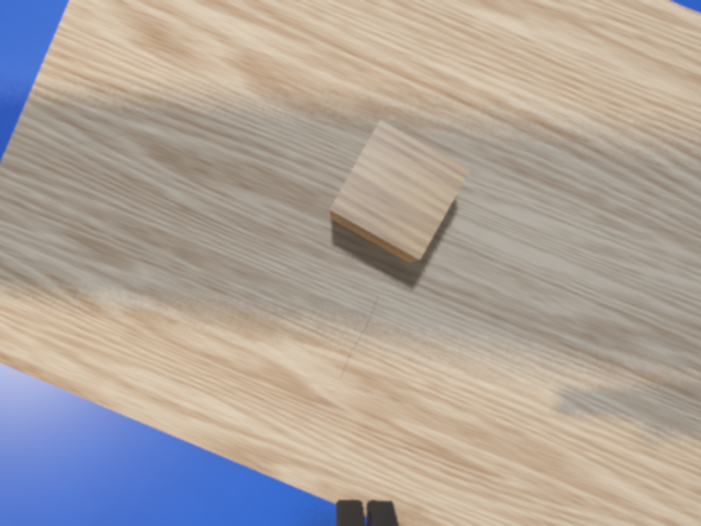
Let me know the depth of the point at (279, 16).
319 mm

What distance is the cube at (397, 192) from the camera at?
276 mm

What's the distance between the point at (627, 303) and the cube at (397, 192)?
125 mm

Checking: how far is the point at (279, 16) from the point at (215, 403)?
181 mm

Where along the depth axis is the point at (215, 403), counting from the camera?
314 mm

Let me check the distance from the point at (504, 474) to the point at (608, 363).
69 mm

